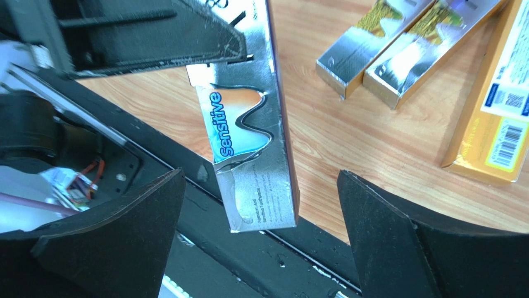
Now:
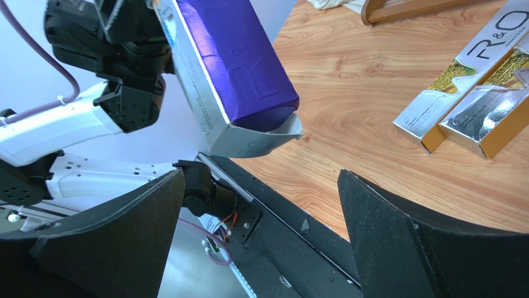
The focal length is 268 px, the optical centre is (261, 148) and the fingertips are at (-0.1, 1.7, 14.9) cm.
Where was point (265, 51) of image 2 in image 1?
out of view
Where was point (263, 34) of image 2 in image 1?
out of view
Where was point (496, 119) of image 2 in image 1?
[418, 73]
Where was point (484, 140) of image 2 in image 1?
[405, 93]
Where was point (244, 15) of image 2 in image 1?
out of view
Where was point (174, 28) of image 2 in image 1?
out of view
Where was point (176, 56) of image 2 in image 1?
out of view
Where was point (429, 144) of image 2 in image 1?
[348, 90]
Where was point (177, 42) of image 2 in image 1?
out of view
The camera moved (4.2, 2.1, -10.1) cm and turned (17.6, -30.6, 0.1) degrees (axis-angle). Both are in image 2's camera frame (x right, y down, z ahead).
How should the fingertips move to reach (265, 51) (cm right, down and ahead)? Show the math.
Match in image 1: out of view, so can't triangulate
Depth: about 13.1 cm
Right of the camera = (x - centre x) * depth / focal length = (265 - 261) * 13.1 / 268 = 0.2 cm
Down from the camera = (y - centre y) * depth / focal length = (51 - 148) * 13.1 / 268 = -4.7 cm
From the fingertips = (right, down, depth) - fingertips = (0.2, -4.7, 13.1) - (-0.1, 1.7, 14.9) = (0.3, -6.4, -1.8) cm
Between the fingers? no
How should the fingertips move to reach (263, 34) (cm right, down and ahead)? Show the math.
Match in image 1: out of view, so can't triangulate
Depth: about 13.4 cm
Right of the camera = (x - centre x) * depth / focal length = (263 - 261) * 13.4 / 268 = 0.1 cm
Down from the camera = (y - centre y) * depth / focal length = (34 - 148) * 13.4 / 268 = -5.7 cm
From the fingertips = (right, down, depth) - fingertips = (0.1, -5.7, 13.4) - (-0.1, 1.7, 14.9) = (0.2, -7.4, -1.5) cm
Between the fingers? no
